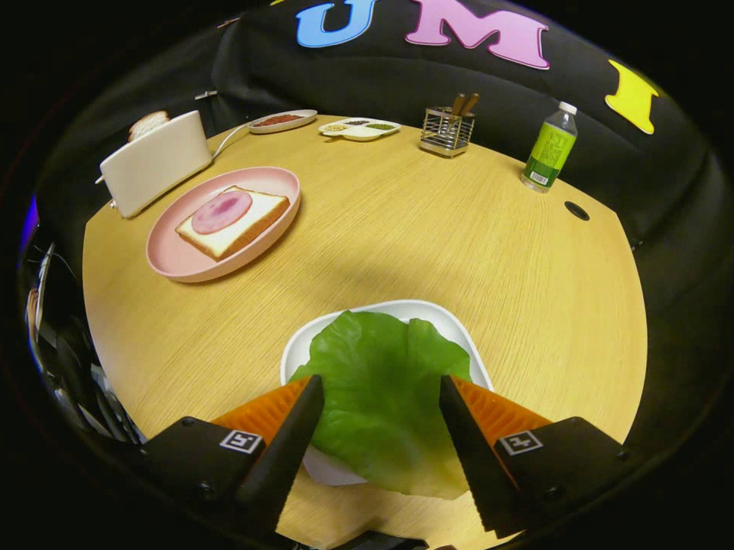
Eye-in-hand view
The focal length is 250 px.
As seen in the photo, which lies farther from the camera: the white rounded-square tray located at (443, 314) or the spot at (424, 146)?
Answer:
The spot at (424, 146) is farther.
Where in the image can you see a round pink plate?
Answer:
(175, 260)
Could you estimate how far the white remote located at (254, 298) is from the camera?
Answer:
I can't answer that: there isn't a white remote in the photo.
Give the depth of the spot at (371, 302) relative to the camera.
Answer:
It's about 19.1 centimeters away.
